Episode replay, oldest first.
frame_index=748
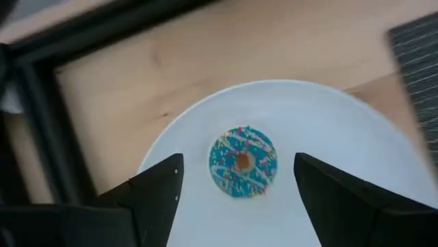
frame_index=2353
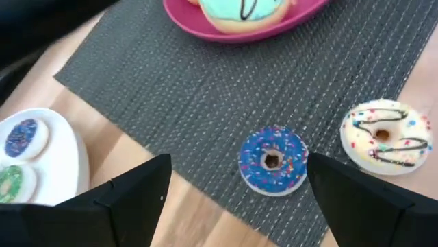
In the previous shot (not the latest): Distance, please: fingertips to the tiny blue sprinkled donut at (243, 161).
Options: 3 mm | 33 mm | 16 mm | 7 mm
33 mm
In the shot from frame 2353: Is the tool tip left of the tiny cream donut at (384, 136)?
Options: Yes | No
Yes
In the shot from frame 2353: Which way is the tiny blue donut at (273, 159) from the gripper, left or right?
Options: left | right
right
